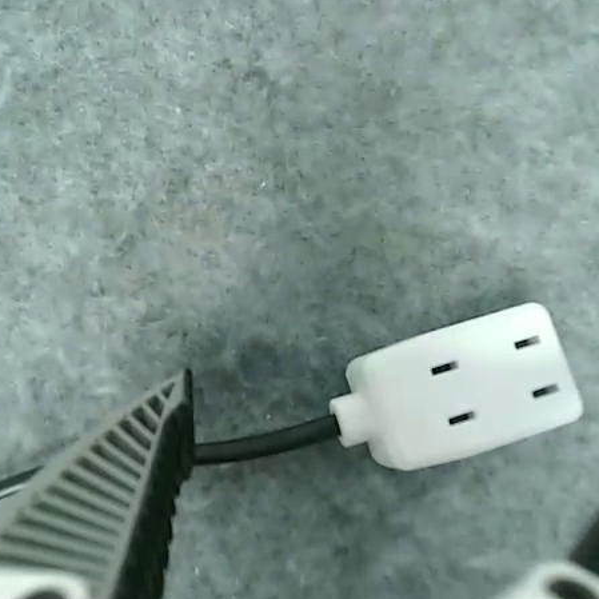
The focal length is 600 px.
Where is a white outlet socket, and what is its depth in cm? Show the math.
Pixel: (458, 384)
Endpoints: (341, 430), (564, 356)
Apparent span = √((564 - 341)² + (430 - 356)²) = 235 px
Actual span ≈ 5.6 cm
Depth = focal length · actual span / apparent span = 600 · 5.6 / 235 = 14.3 cm
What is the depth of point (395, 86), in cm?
17.6
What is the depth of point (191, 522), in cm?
14.7
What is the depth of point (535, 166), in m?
0.175
